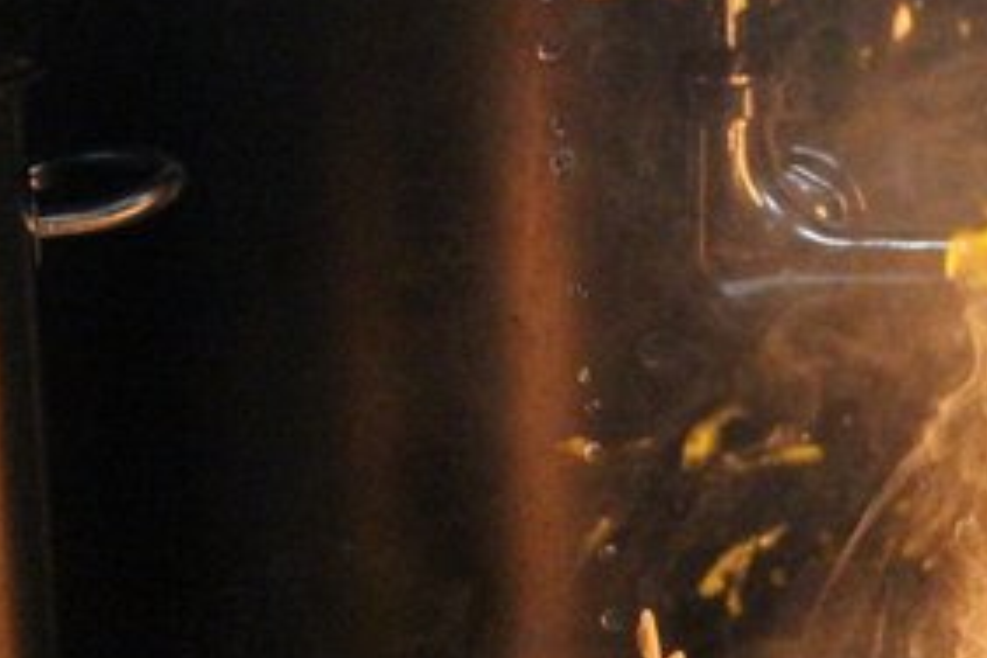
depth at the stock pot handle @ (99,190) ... 1.98 metres.
